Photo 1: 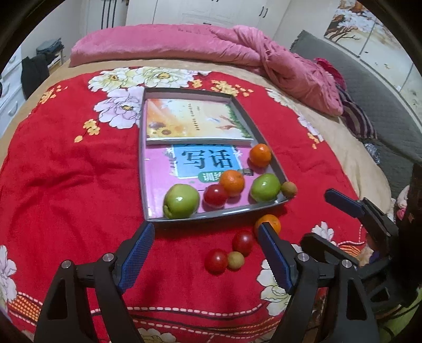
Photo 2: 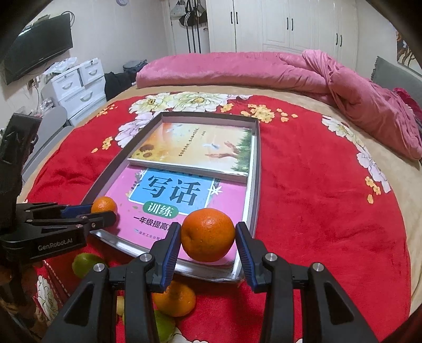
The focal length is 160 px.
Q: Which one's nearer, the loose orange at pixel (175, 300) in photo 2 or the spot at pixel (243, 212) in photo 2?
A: The loose orange at pixel (175, 300) in photo 2 is in front.
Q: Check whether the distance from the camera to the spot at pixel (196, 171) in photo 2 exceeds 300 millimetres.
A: no
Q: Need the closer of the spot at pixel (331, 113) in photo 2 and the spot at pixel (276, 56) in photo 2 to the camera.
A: the spot at pixel (331, 113) in photo 2
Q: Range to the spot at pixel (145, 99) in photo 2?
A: About 459 millimetres.
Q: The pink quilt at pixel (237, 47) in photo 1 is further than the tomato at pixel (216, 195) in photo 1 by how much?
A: 383 millimetres behind.
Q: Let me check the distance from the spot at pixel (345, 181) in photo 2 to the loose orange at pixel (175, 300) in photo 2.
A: Just about 298 millimetres.
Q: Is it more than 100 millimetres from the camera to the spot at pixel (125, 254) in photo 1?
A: no
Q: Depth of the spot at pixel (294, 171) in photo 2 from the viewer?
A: Depth: 231 millimetres.
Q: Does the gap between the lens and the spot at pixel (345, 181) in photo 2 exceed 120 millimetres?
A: yes
